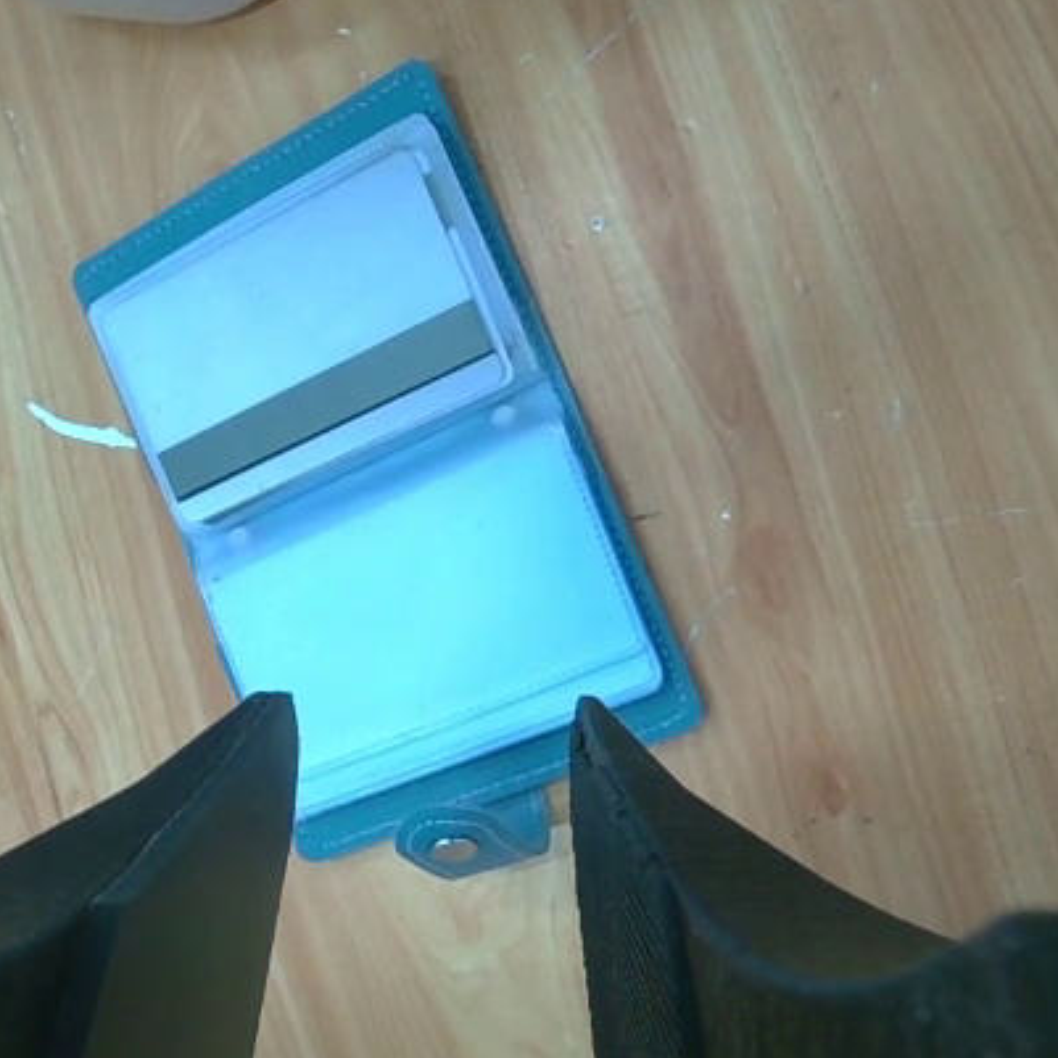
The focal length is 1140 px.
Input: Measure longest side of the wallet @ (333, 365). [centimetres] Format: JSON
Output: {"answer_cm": 17.1}
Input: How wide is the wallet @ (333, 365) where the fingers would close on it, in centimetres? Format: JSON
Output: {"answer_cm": 10.0}
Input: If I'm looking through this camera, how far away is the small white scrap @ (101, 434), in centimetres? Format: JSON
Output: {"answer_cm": 28.9}
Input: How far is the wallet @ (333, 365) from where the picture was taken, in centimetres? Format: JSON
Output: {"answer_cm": 25.4}
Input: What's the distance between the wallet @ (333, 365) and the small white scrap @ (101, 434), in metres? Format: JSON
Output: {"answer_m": 0.073}
